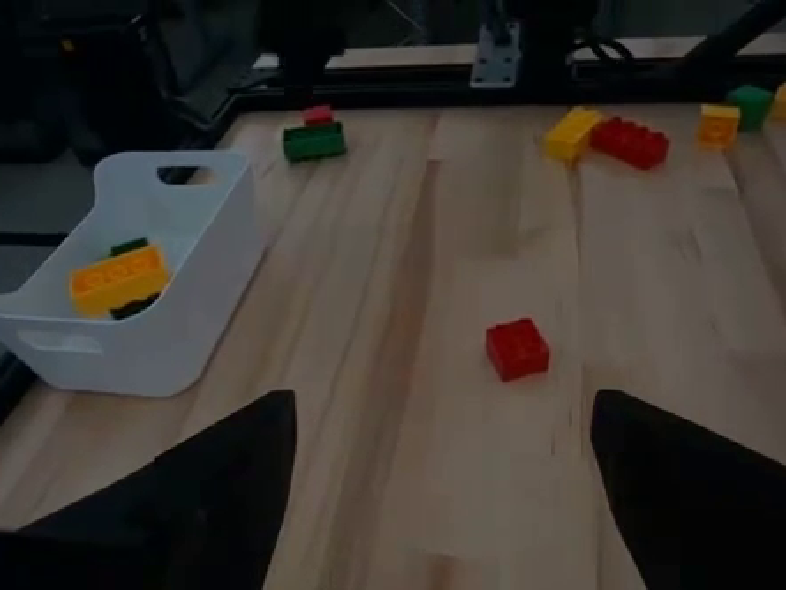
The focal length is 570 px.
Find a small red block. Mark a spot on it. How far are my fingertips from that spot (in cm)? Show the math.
Where the fingertips would meet: pixel (454, 422), depth ≈ 11.0 cm
Small red block: pixel (518, 348), depth ≈ 36.6 cm
Ahead = object depth − fingertip depth = 36.6 − 11.0 = 25.6 cm
Right of the fingertips ≈ 6.5 cm
Down from the fingertips ≈ -0.2 cm
Straight-line distance = √(ahead² + right² + down²) = √(25.6² + 6.5² + (-0.2)²) = 26.4 cm
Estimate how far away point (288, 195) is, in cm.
56.2
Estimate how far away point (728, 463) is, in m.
0.074
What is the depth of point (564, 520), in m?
0.304
